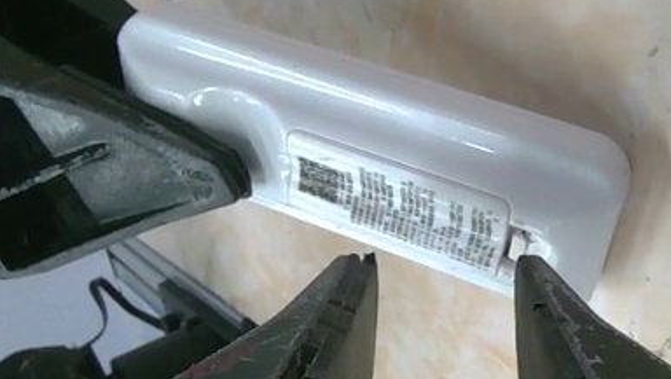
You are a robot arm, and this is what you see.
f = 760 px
1. How much more distant than the spot at x=657, y=48 is the spot at x=290, y=199? Use cm.
The range offset of the spot at x=290, y=199 beyond the spot at x=657, y=48 is 5.0 centimetres.
2. Say the depth of the spot at x=332, y=60. Use cm.
The distance from the camera to the spot at x=332, y=60 comes out to 18.1 centimetres.
3. From the spot at x=254, y=236, how far is the spot at x=657, y=48? Use cm.
From the spot at x=254, y=236 to the spot at x=657, y=48 it is 28.6 centimetres.
4. Who's farther from the camera here, the spot at x=254, y=236 or the spot at x=304, y=194?
Of the spot at x=254, y=236 and the spot at x=304, y=194, the one with the larger depth is the spot at x=254, y=236.
5. What's the distance from my viewpoint to the spot at x=235, y=100? Use cm.
The spot at x=235, y=100 sits 18.8 centimetres from the camera.
6. Tell me how far into the scene the spot at x=425, y=350 sits, measured from the camera. Use cm.
The distance from the camera to the spot at x=425, y=350 comes out to 28.3 centimetres.
